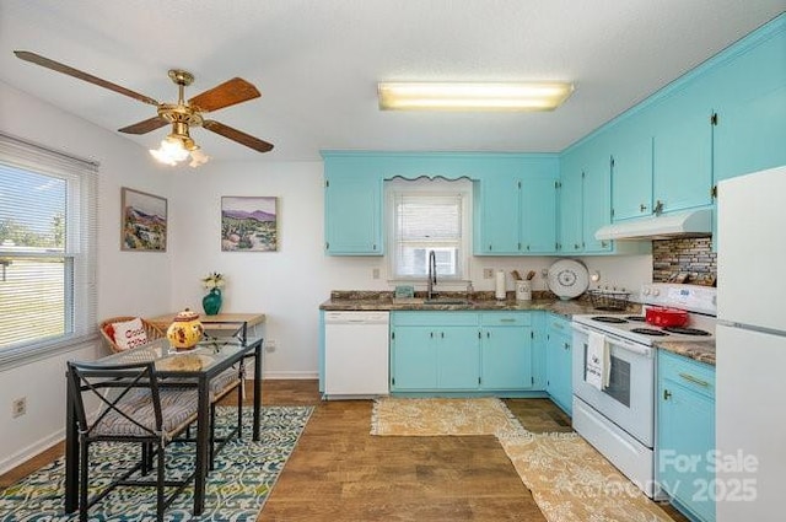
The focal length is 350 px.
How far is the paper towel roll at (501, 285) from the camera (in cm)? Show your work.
Endpoints: (500, 270), (500, 300)
True size ≈ 32.6 cm
Size in the image = 300 - 270 = 30 px
Distance = focal length * true size / size in the image = 350 * 32.6 / 30 = 380.3 cm
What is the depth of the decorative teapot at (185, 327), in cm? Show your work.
Endpoints: (185, 309), (185, 350)
True size ≈ 25.9 cm
Size in the image = 350 - 309 = 41 px
Distance = focal length * true size / size in the image = 350 * 25.9 / 41 = 221.1 cm
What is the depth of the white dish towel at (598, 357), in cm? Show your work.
Endpoints: (599, 333), (597, 389)
True size ≈ 37.6 cm
Size in the image = sqrt((599 - 597)^2 + (389 - 333)^2) = 56 px
Distance = focal length * true size / size in the image = 350 * 37.6 / 56 = 235.0 cm
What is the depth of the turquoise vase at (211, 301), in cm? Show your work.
Endpoints: (213, 288), (213, 315)
True size ≈ 29.8 cm
Size in the image = 315 - 288 = 27 px
Distance = focal length * true size / size in the image = 350 * 29.8 / 27 = 386.3 cm
